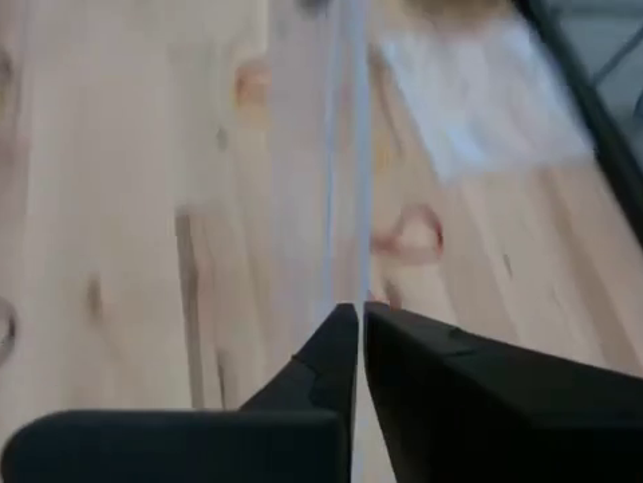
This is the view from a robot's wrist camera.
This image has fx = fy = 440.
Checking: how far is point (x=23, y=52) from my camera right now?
approx. 0.321m
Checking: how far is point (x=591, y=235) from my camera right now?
approx. 0.352m
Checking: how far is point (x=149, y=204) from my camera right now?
approx. 0.290m
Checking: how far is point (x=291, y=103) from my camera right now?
approx. 0.349m
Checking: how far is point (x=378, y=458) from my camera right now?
approx. 0.252m
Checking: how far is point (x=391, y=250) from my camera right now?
approx. 0.311m
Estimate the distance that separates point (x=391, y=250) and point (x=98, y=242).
approx. 0.196m
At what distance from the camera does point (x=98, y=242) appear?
approx. 0.272m
